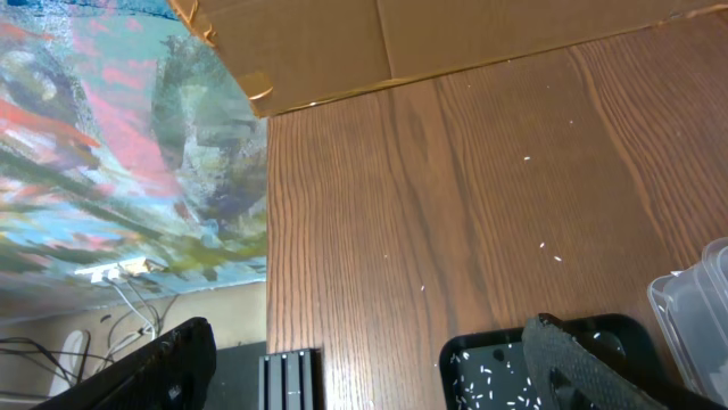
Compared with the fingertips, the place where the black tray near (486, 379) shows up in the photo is lower.
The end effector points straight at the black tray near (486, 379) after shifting 0.12 m right and 0.24 m down.
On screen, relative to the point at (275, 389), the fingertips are higher.
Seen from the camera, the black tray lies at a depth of 0.37 m.
